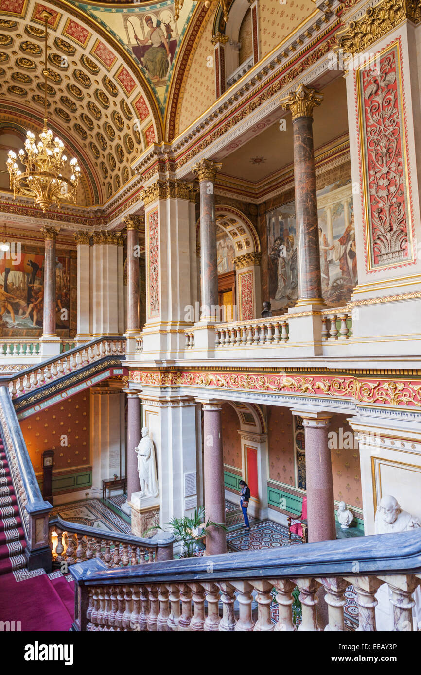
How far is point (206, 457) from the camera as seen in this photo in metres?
9.34

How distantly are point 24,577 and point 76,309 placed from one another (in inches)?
482

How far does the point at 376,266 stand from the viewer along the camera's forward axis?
5180mm

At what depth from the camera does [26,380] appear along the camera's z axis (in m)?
10.6

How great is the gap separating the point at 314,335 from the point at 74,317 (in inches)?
475

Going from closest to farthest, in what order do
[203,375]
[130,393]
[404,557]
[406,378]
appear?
[404,557] → [406,378] → [203,375] → [130,393]

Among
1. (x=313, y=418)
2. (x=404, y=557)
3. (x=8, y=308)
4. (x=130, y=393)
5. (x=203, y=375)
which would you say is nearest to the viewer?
(x=404, y=557)

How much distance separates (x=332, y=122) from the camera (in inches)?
362

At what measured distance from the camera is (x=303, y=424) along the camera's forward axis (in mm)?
6531

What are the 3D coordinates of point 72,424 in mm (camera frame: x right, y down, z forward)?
(-5435, 3441, 15758)

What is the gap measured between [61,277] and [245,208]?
7.86 m

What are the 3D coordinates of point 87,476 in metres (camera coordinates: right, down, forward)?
(-4.85, 5.48, 15.73)

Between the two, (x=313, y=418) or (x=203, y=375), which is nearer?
(x=313, y=418)

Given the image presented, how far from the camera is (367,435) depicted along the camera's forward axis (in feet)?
16.8

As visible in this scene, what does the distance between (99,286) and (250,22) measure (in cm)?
957

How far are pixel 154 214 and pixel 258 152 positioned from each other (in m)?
3.24

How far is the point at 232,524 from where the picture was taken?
1223 centimetres

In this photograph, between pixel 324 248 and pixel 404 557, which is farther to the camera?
pixel 324 248

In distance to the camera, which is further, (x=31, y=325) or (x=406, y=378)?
(x=31, y=325)

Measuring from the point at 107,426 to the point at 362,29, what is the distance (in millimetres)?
14271

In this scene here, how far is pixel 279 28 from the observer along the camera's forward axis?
24.1 ft

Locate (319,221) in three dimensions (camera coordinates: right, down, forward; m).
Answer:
(2.91, -3.10, 10.65)

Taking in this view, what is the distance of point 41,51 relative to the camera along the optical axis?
11.8 m
